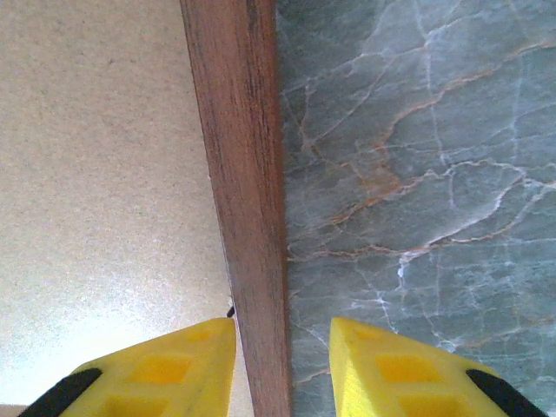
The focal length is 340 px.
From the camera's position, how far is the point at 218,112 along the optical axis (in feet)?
0.232

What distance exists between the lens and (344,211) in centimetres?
9.7

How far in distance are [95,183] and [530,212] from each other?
0.398 ft

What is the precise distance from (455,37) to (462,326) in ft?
0.320

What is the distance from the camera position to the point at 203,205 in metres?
0.097

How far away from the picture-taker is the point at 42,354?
5.46 inches

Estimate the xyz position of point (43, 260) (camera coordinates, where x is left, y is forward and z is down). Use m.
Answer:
(0.079, 0.111, 0.018)

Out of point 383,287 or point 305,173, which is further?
point 383,287

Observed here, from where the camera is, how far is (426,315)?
0.119 metres

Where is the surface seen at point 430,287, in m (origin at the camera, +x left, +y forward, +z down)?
(-0.049, 0.112, 0.027)

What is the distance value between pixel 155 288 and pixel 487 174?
10.7 centimetres

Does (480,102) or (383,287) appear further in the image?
(383,287)

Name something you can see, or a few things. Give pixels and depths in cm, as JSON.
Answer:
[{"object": "board", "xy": [95, 174], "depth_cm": 9.3}, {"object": "moulding", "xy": [239, 157], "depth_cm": 7.6}]

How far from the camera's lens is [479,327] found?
0.397ft

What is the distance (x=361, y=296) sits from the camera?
0.379 feet

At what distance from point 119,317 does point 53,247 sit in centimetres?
3.5

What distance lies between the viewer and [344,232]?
0.332ft

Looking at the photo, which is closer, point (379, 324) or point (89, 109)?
point (89, 109)
